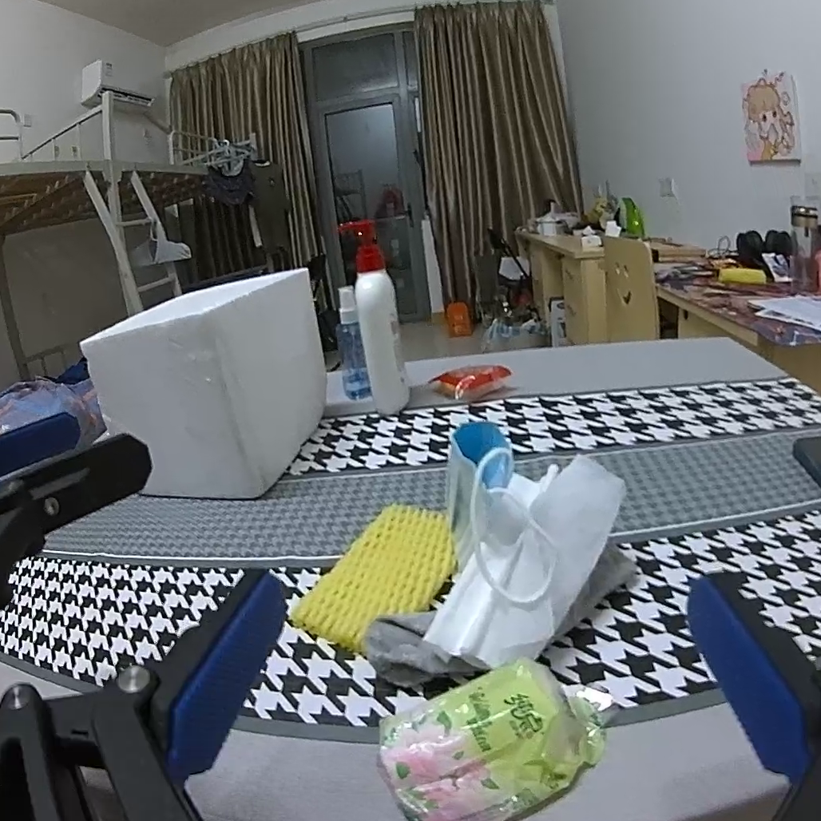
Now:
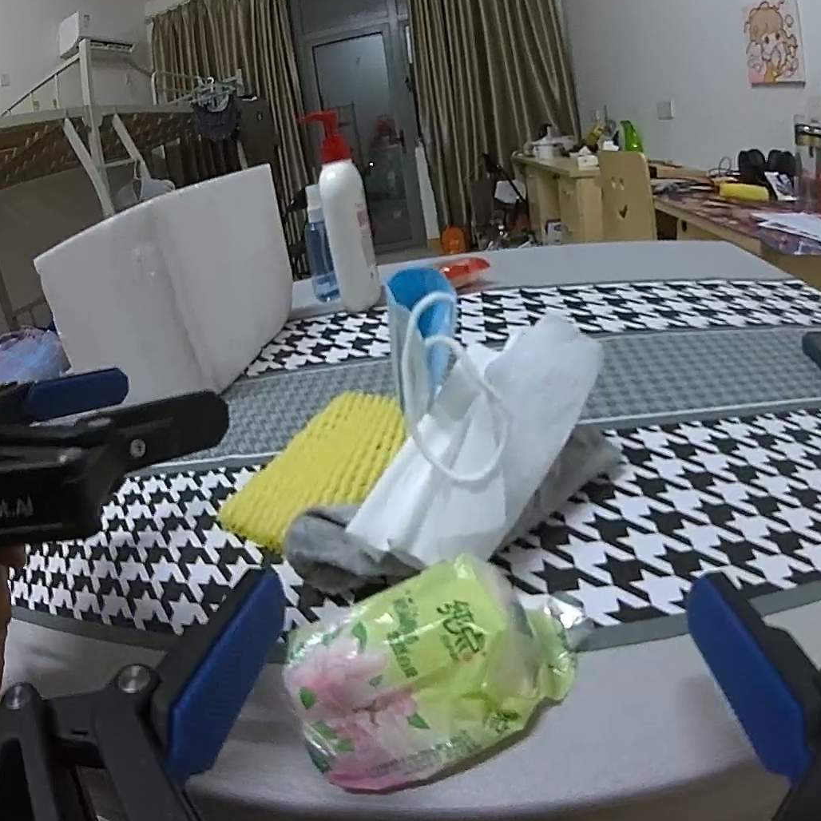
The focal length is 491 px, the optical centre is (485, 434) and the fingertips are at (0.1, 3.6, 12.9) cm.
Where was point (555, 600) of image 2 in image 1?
[587, 689]
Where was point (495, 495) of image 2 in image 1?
[545, 613]
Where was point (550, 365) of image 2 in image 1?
[584, 501]
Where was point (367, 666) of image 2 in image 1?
[451, 745]
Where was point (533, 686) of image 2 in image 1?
[575, 754]
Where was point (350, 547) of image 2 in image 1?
[423, 651]
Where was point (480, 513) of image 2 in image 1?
[533, 628]
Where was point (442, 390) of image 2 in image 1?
[493, 520]
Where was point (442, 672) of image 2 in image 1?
[509, 747]
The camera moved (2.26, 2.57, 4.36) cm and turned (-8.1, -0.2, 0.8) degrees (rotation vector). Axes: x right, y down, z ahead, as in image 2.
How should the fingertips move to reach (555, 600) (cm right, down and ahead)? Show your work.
In image 1: (587, 689)
Lens distortion: too large to triangulate
Depth ≈ 16.3 cm
Right of the camera ≈ 2.4 cm
Down from the camera ≈ 5.8 cm
From the fingertips = (right, down, depth) − fingertips = (2.4, 5.8, 16.3) − (0.1, 3.6, 12.9) = (2.3, 2.2, 3.4) cm
Would closing now pinch that exact spot? no
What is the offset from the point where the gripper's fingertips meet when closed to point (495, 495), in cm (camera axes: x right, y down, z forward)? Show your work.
In image 1: (545, 613)
Lens distortion: too large to triangulate
Depth ≈ 15.7 cm
Right of the camera = (x − centre x) × depth ÷ focal length = (495 − 485) × 15.7 ÷ 491 = 0.3 cm
Down from the camera = (y − centre y) × depth ÷ focal length = (495 − 434) × 15.7 ÷ 491 = 2.0 cm
From the fingertips = (right, down, depth) − fingertips = (0.3, 2.0, 15.7) − (0.1, 3.6, 12.9) = (0.2, -1.6, 2.8) cm
Would closing now pinch that exact spot? no
